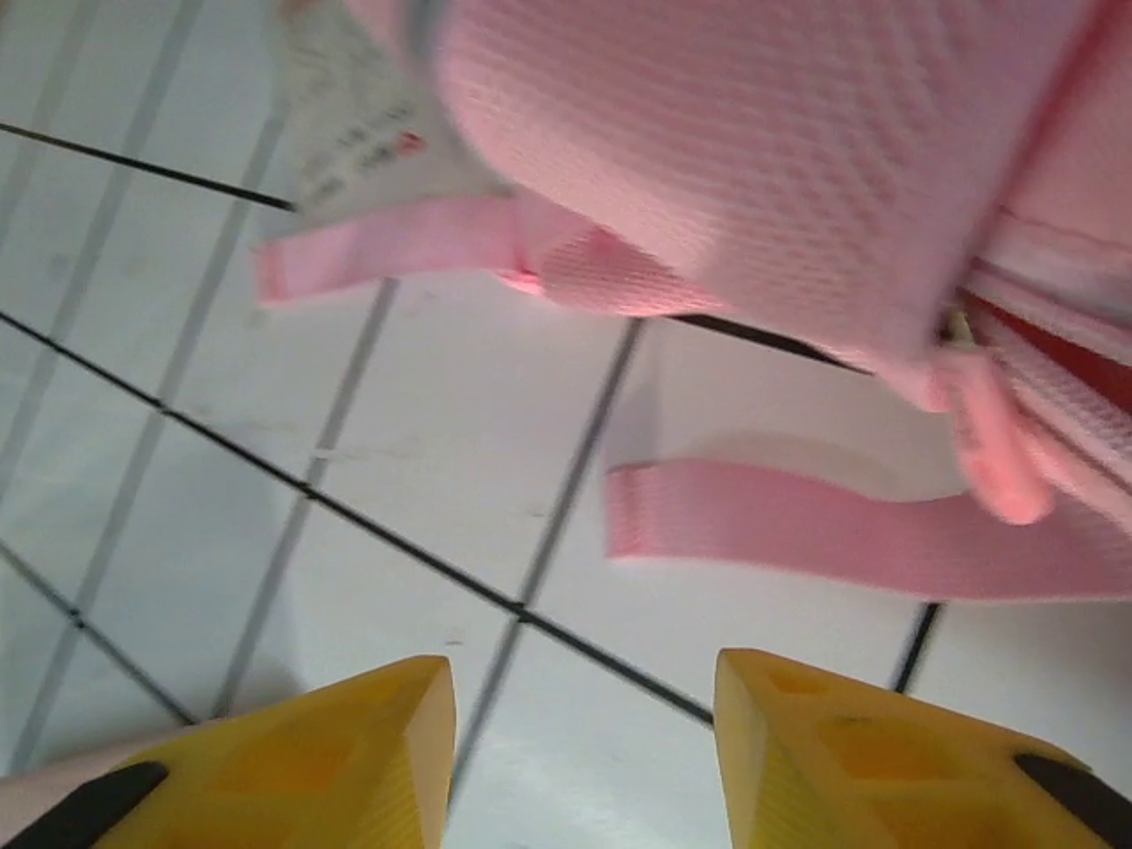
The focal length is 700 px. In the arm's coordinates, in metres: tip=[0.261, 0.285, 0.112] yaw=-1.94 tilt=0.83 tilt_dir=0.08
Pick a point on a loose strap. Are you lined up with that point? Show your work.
Loose strap: pixel (796, 531)
Going straight down, the gripper lands at: (746, 651)
Gap right in the image ≈ 0.016 m
Gap up in the image ≈ 0.030 m
Image right, in the arm's axes = (cos(yaw), sin(yaw)) = (cos(-1.94), sin(-1.94)) = (-0.361, -0.933)
Image up, in the arm's axes = (-sin(yaw), cos(yaw)) = (0.933, -0.361)
Move = gap right × image right + gap up × image up = 0.016 × (-0.361, -0.933) + 0.030 × (0.933, -0.361) = (0.022, -0.026) m
New position = tip + move = (0.261, 0.285) + (0.022, -0.026) = (0.283, 0.259) m
Length of the move = √(0.022² + (-0.026)²) = 0.034 m
Lined up (within 0.02 m)? 0.034 ≥ 0.02, so no
